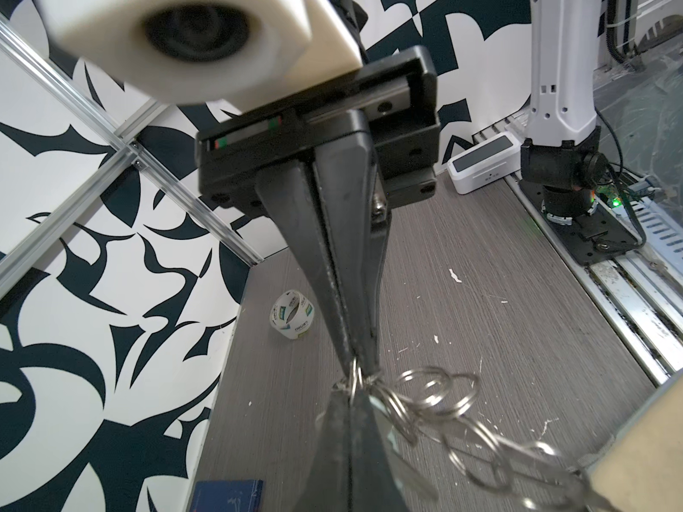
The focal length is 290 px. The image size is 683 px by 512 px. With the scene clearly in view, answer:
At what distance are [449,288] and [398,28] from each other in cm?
47.6

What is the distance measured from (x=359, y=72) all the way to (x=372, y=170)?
0.117ft

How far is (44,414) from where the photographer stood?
1.461 feet

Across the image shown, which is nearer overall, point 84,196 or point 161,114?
point 84,196

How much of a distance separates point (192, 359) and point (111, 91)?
576 mm

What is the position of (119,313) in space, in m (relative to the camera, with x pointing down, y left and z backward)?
(0.105, 0.433, -0.573)

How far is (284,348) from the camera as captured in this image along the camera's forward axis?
62.1 centimetres

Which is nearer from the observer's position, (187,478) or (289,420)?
(289,420)

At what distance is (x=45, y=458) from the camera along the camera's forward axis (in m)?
0.433

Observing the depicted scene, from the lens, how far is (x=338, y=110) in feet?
0.357

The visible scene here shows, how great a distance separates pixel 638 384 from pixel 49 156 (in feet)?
3.157

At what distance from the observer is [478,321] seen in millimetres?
435

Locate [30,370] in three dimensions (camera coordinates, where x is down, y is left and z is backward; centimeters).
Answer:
(16.0, 46.5, -44.6)

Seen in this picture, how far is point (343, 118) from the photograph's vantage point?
105 millimetres

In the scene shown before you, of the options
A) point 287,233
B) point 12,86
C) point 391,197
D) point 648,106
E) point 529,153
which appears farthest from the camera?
point 12,86

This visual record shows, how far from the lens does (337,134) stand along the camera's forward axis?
104 mm

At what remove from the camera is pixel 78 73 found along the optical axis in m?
0.592

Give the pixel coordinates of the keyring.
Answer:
(437, 395)
